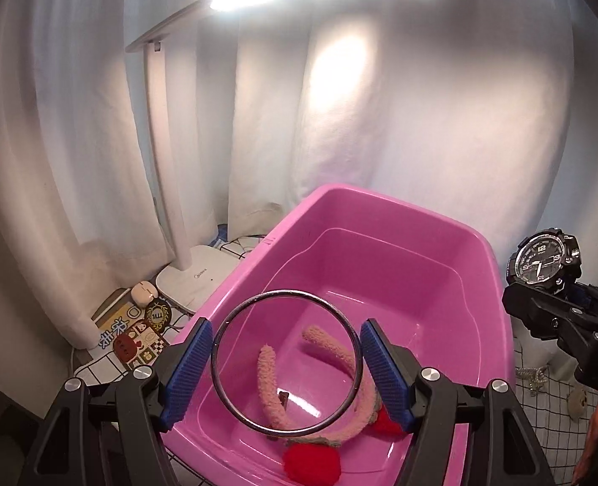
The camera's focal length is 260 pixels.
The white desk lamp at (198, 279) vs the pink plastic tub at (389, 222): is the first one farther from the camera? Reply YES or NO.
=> YES
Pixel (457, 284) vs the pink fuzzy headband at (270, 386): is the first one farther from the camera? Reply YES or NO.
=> YES
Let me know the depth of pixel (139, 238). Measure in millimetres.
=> approximately 358 millimetres
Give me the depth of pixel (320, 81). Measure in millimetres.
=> approximately 275 millimetres
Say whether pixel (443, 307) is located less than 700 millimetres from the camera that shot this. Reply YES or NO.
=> YES
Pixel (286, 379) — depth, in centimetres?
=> approximately 31.2 centimetres
